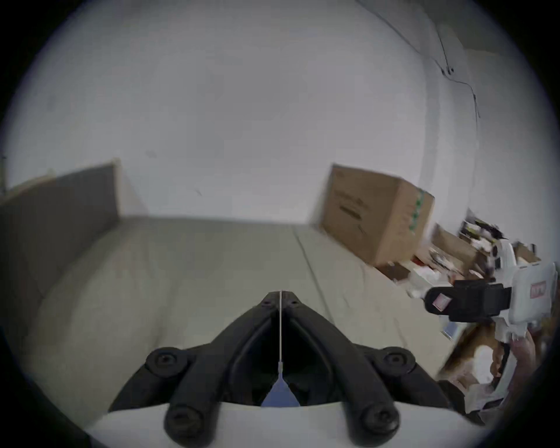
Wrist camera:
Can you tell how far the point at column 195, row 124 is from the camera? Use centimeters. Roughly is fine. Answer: 79 cm.
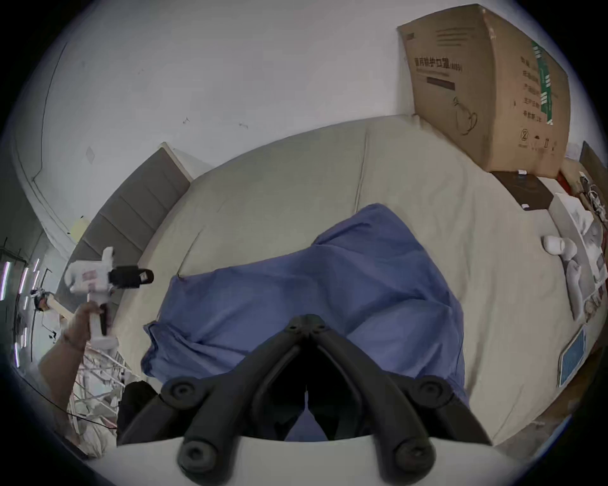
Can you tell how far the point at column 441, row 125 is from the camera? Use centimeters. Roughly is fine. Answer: 47 cm.
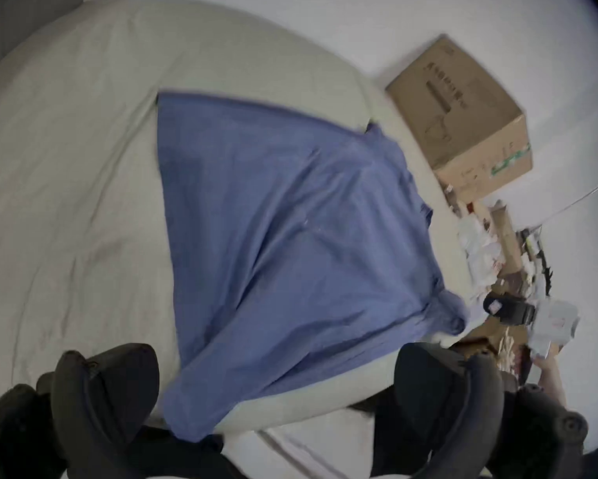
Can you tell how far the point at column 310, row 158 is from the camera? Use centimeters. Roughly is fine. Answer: 34 cm.
